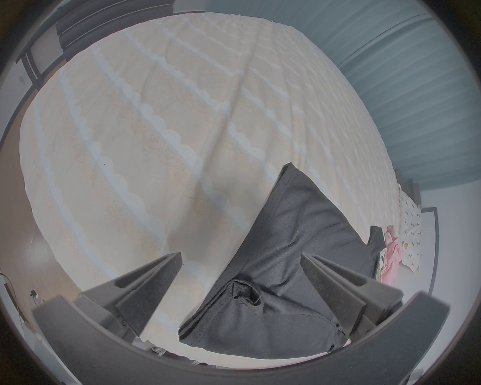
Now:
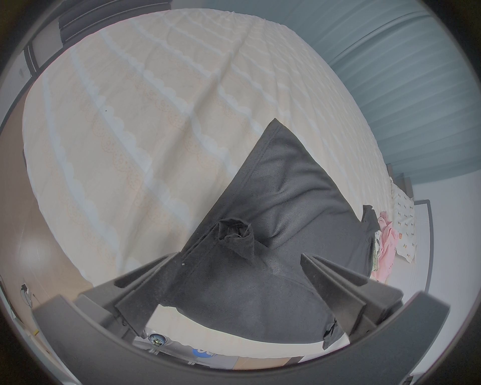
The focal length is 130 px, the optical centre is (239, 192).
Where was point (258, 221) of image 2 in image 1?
[268, 273]
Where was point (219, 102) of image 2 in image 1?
[230, 146]
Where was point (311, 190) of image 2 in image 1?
[321, 230]
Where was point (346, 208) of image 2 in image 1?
[353, 238]
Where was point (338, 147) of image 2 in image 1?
[351, 171]
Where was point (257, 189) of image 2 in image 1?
[270, 244]
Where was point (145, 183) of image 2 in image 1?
[161, 251]
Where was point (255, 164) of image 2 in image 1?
[269, 219]
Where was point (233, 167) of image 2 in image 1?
[246, 224]
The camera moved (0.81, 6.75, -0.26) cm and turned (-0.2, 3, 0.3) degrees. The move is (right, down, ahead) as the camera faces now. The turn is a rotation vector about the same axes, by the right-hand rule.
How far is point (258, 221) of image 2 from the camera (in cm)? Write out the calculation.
Match in image 1: (268, 273)
Lens distortion: too large to triangulate
Depth by eye ≈ 15.1 cm
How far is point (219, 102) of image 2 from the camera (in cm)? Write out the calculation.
Match in image 1: (230, 146)
Lens distortion: too large to triangulate
Depth by eye ≈ 15.8 cm
